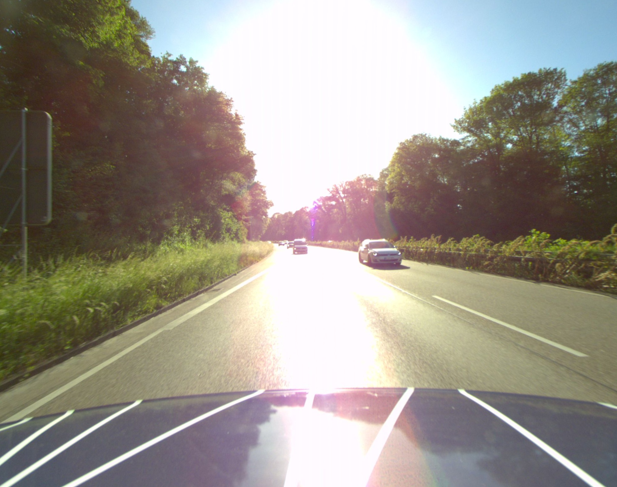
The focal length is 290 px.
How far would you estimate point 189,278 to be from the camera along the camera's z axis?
9.41 meters

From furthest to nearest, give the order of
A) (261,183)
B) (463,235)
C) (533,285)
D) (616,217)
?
1. (261,183)
2. (463,235)
3. (616,217)
4. (533,285)

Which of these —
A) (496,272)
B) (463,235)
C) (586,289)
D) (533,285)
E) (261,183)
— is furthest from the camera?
(261,183)

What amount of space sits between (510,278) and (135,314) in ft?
38.5

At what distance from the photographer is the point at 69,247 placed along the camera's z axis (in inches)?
343

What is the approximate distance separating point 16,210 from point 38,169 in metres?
0.82

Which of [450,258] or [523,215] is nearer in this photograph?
[450,258]

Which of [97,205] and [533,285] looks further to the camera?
[97,205]

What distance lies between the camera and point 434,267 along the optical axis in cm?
1541

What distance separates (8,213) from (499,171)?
53.3 metres

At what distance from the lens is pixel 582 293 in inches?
299

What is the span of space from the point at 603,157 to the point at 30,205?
6781 centimetres

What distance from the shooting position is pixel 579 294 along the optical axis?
7.57 metres

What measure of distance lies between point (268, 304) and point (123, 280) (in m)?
3.47

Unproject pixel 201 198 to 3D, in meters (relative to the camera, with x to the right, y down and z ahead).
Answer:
(-9.35, -3.93, 25.60)

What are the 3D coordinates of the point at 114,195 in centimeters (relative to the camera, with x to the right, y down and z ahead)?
(-832, -205, 1264)

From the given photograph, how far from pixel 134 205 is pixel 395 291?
12.9m

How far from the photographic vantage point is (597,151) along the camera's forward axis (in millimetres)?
47138

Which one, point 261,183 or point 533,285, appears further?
point 261,183

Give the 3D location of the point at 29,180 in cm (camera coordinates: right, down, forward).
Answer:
(-513, -116, 543)

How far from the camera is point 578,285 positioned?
8189 mm

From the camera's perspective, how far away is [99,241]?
9.60 meters

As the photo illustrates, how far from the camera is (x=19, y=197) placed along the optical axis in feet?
17.6
